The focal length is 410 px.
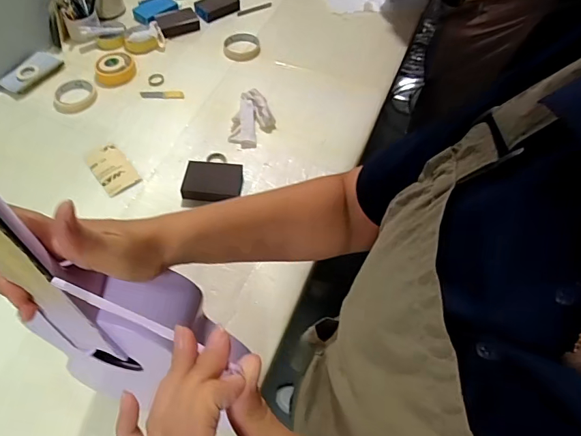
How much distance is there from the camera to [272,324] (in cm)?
59.2

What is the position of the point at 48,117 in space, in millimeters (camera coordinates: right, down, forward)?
(-502, -208, 779)

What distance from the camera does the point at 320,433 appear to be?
1.110 ft

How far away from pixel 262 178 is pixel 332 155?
0.458ft

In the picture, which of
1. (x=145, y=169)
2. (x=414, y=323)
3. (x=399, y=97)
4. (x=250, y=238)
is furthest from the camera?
(x=399, y=97)

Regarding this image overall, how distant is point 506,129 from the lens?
24.3 centimetres

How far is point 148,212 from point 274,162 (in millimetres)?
243

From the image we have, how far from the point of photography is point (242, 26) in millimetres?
970

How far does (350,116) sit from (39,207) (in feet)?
1.97

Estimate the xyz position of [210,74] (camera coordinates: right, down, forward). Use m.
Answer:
(-0.178, -0.309, 0.879)

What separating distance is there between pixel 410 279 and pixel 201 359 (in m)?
0.12

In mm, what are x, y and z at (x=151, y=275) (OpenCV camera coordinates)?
(-97, 40, 270)

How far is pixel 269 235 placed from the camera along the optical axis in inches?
13.69

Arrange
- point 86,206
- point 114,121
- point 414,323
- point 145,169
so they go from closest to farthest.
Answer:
1. point 414,323
2. point 86,206
3. point 145,169
4. point 114,121

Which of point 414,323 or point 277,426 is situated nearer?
point 277,426

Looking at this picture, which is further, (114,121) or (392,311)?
(114,121)

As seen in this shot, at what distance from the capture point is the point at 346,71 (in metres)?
0.91

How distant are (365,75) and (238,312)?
22.53 inches

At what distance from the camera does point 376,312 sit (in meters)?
0.25

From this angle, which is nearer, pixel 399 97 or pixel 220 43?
pixel 220 43

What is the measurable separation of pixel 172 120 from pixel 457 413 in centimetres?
75.0

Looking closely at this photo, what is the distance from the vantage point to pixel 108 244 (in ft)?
0.78

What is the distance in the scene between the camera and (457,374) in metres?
0.20
